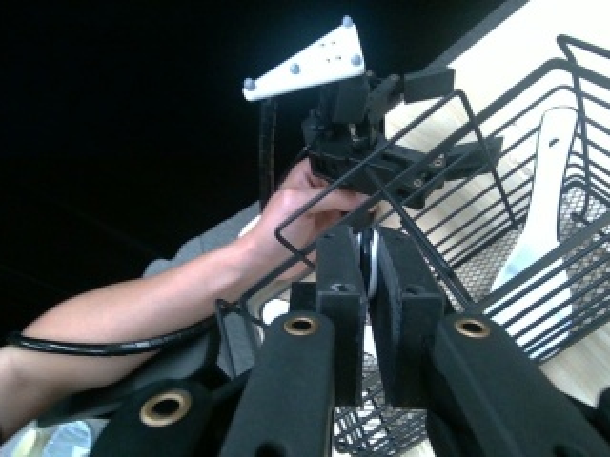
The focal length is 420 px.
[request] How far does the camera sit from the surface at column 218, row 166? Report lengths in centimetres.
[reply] Looks like 117.9 cm.
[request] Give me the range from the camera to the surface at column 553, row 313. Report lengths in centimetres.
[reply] Depth: 20.8 cm.
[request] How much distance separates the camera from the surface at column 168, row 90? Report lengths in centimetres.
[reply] The depth is 96.9 cm.
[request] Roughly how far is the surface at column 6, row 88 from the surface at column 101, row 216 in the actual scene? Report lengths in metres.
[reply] Straight line: 0.421 m.
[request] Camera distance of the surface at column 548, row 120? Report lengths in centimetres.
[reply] Close to 20.9 cm.
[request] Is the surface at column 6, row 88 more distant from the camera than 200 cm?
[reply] no
